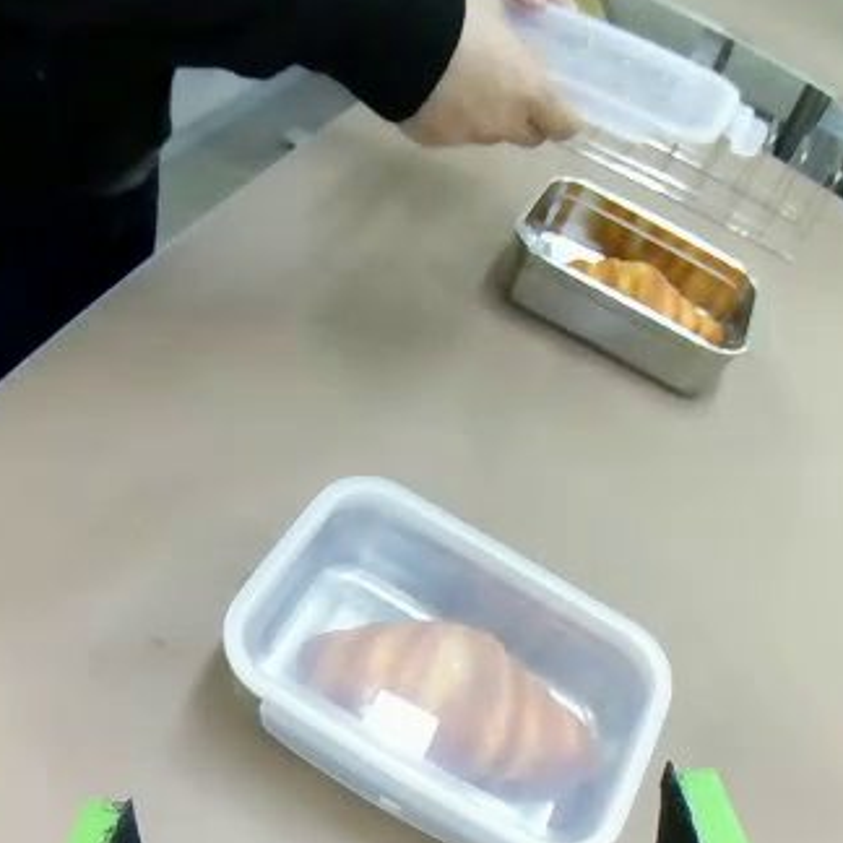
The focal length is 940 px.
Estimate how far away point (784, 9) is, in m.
1.794
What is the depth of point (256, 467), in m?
0.528
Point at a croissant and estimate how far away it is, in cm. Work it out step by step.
Pixel: (511, 737)
Edge pixels: (347, 630), (586, 773)
Apparent size = √((586 - 347)² + (773 - 630)²) = 279 px
Physical size ≈ 13.5 cm
Depth = focal length × physical size / apparent size = 940 × 13.5 / 279 = 45.5 cm
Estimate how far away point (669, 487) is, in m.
0.602
